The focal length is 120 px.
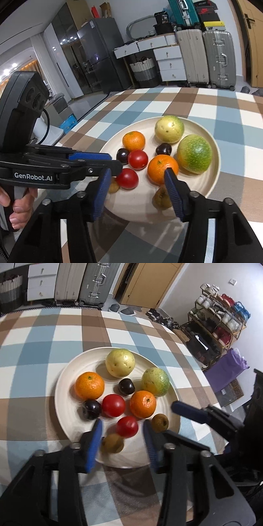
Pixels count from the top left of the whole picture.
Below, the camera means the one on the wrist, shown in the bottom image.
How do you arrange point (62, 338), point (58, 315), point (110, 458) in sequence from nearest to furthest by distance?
point (110, 458) < point (62, 338) < point (58, 315)

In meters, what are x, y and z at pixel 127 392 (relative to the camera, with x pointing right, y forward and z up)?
(-0.006, 0.192, 0.003)

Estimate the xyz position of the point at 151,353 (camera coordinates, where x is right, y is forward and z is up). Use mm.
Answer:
(53, 308, 107)

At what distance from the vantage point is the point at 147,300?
1731mm

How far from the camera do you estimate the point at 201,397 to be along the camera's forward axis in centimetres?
30.9

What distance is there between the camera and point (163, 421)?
6.85 inches

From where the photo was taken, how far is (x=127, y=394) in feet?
0.638

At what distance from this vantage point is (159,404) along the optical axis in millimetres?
225

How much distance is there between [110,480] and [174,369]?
0.965 feet

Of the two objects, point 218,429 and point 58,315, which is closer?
point 218,429

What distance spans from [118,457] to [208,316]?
5.947ft

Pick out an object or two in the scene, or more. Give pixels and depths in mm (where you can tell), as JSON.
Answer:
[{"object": "cream plate", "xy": [61, 388], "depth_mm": 145}, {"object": "shoe rack", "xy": [220, 323]}, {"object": "brown fruit", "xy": [112, 442], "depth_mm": 130}, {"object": "tablecloth", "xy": [24, 354], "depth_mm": 160}, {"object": "red tomato", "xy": [127, 426], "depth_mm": 146}]

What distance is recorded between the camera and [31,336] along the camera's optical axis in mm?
182

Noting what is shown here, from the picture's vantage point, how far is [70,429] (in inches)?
5.02

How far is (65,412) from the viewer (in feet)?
0.457

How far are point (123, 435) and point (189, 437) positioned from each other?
0.153 metres

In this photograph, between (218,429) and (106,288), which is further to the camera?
(106,288)

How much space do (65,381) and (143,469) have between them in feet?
0.553
